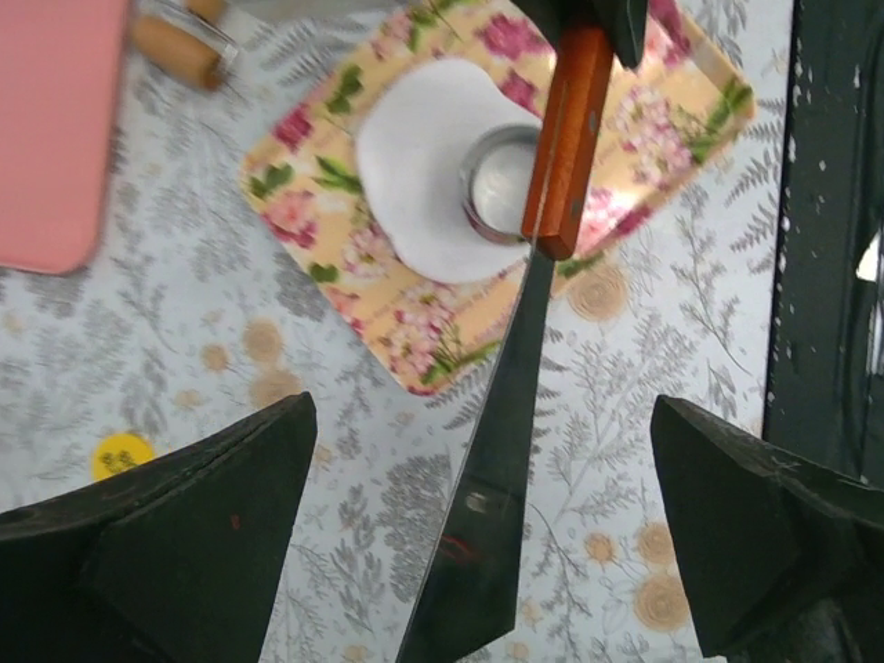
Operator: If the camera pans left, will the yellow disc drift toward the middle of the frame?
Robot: Yes.
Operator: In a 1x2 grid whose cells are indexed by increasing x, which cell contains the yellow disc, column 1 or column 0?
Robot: Column 0.
